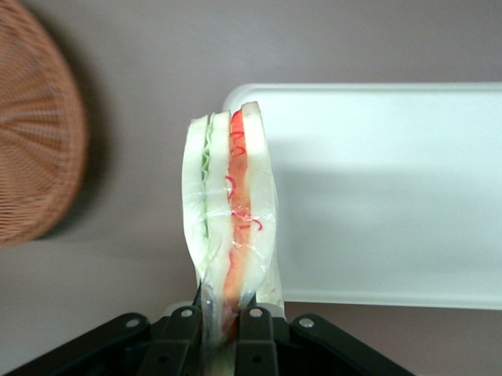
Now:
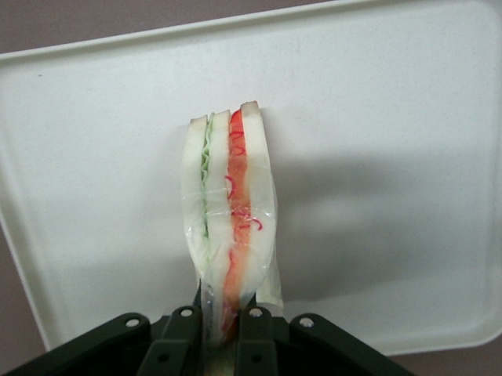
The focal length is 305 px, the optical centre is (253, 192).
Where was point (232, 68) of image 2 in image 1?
[398, 113]
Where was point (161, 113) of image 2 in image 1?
[346, 133]
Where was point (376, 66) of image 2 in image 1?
[487, 126]
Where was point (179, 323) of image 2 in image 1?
on the gripper
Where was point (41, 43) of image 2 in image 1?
[284, 80]
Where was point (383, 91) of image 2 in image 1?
[488, 141]
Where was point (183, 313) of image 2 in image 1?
on the gripper
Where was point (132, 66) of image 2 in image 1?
[336, 102]
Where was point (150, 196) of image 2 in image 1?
[324, 183]
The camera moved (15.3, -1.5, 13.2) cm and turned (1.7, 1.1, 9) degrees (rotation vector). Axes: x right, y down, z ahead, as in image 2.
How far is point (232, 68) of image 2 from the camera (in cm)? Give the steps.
Same point in image 1: (398, 113)
Lens distortion: small
With the camera's turn undone = (398, 113) rotated by (-1.7, -1.1, -9) degrees = (377, 102)
Shift in x = 377 − 232 = 145 px
Pixels from centre = 377 − 253 = 124 px
Depth = (focal length × move right − pixels from centre × move ahead) ÷ shift = (305 × 15.3 − 124 × 13.2) ÷ 145 = (4666.5 − 1636.8) ÷ 145 = 3029.7 ÷ 145 = 20.9 cm
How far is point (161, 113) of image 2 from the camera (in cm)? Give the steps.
Same point in image 1: (346, 133)
Lens distortion: small
With the camera's turn undone = (346, 133) rotated by (-1.7, -1.1, -9) degrees = (330, 129)
Shift in x = 330 − 161 = 169 px
Pixels from centre = 330 − 253 = 77 px
Depth = (focal length × move right − pixels from centre × move ahead) ÷ shift = (305 × 15.3 − 77 × 13.2) ÷ 169 = (4666.5 − 1016.4) ÷ 169 = 3650.1 ÷ 169 = 21.6 cm
